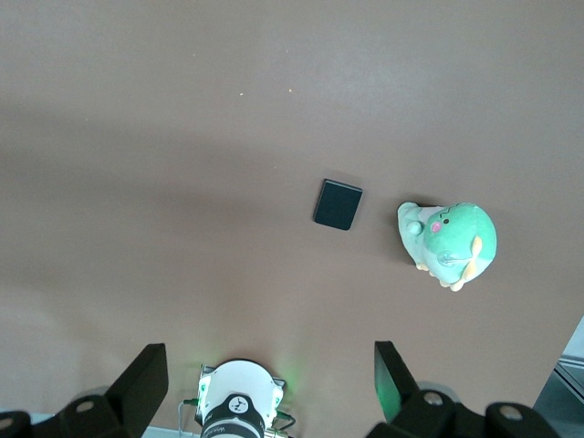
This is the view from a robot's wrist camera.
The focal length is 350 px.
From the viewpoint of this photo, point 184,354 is 772 mm away.
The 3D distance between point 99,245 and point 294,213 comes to 391 mm.
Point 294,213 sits 670 mm from the camera.
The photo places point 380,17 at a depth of 566 mm.
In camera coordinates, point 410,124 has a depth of 618 mm.
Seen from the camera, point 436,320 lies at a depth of 743 mm.
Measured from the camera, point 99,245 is 692 mm away.
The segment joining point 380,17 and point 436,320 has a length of 591 mm.
